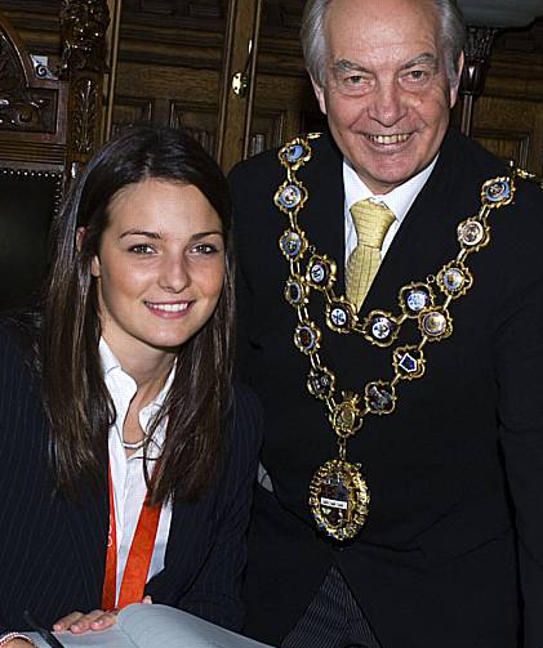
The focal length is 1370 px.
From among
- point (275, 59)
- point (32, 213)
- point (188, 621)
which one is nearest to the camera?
point (188, 621)

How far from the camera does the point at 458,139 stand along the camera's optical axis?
2128mm

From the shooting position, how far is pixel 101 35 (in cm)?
317

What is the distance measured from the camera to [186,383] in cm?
208

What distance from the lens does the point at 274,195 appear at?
2184 millimetres

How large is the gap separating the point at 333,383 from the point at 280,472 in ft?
0.59

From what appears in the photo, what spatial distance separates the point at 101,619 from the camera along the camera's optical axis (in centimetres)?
163

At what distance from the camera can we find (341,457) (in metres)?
2.05

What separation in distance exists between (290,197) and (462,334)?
1.19 feet

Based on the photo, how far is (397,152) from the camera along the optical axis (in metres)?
1.96

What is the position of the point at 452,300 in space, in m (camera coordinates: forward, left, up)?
(2.01, -0.27, 0.03)

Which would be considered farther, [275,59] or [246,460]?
[275,59]

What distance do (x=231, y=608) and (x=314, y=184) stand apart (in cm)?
67

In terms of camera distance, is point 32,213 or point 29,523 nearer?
point 29,523

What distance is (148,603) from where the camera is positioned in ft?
5.42

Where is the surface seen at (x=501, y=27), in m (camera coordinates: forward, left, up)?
(4.74, -0.79, 1.03)

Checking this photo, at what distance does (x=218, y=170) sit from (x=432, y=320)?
15.1 inches

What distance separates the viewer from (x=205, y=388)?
6.81 feet

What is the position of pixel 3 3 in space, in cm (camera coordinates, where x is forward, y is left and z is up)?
(430, 83, 100)

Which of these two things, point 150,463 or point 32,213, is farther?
point 32,213

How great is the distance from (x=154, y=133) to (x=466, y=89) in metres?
2.93

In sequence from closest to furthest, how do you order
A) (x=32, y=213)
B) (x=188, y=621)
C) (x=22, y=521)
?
(x=188, y=621) < (x=22, y=521) < (x=32, y=213)

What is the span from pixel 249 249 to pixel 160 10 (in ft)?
8.34
